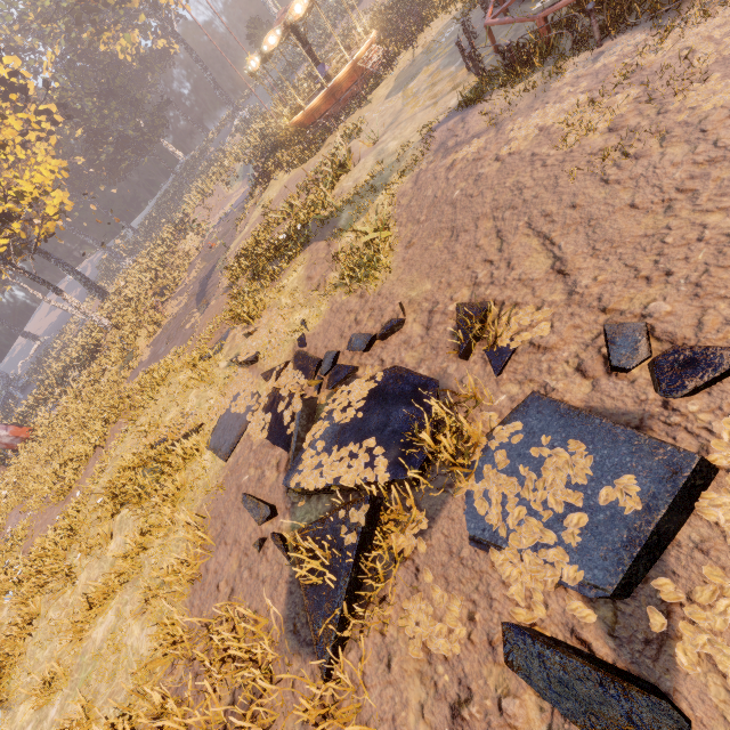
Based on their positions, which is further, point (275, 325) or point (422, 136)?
point (422, 136)

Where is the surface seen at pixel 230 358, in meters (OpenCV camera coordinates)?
(-3.70, -0.17, 10.07)

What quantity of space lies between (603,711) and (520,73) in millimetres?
11156

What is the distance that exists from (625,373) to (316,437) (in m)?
4.20

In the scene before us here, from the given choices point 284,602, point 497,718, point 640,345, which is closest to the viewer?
point 497,718

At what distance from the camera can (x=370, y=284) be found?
7793mm

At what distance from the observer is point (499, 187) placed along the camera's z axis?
255 inches

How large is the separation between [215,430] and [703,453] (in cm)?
880

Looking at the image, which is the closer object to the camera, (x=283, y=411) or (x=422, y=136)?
(x=283, y=411)

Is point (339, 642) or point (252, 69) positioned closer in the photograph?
point (339, 642)

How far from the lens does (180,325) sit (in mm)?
19375

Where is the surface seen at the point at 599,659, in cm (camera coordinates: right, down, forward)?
(172, 216, 268)

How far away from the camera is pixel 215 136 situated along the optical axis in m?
67.1

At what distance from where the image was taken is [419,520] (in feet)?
13.7

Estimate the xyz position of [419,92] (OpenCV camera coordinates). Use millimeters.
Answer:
(2054, -10312, 13836)

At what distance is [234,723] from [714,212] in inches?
305

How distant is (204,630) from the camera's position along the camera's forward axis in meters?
5.42

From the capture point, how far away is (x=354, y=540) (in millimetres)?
4070

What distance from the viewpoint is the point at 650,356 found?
3.58 m

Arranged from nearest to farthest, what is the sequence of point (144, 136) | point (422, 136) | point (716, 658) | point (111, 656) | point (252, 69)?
point (716, 658) → point (111, 656) → point (422, 136) → point (252, 69) → point (144, 136)

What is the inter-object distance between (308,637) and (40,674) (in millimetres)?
6991

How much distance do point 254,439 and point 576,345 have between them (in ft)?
19.7

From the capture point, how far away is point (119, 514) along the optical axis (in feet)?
29.6
